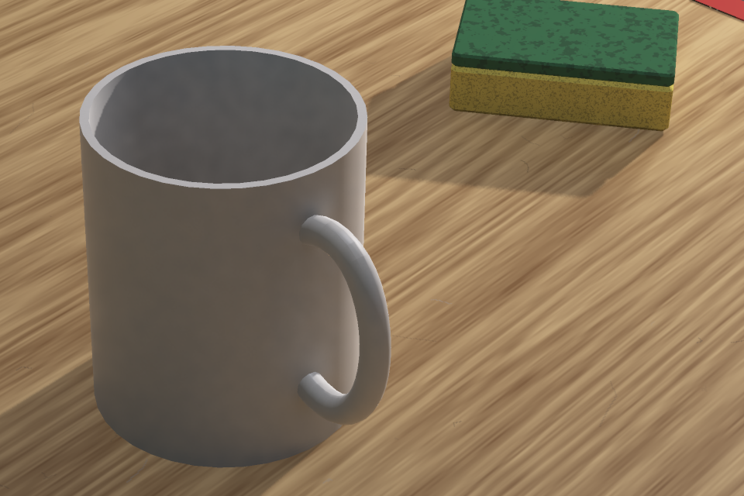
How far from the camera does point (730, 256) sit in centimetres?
81.1

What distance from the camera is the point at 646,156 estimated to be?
0.872 m

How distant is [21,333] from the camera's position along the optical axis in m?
0.756

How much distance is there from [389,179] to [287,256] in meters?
0.199

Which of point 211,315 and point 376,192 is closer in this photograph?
point 211,315

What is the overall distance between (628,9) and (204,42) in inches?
7.39

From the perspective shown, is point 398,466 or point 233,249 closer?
point 233,249

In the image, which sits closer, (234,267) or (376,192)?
(234,267)

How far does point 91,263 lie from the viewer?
0.687m

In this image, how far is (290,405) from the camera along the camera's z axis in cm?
69.0

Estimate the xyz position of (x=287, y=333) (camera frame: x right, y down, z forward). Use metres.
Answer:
(-0.027, 0.027, 0.674)

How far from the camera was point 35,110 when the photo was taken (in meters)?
0.890

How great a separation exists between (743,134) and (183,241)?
1.066 ft

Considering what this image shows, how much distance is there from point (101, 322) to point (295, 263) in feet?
0.245

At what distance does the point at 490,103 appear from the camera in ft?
2.928

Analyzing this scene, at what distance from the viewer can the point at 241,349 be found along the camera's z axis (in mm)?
671

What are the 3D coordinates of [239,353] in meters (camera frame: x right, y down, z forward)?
(-0.042, 0.033, 0.672)
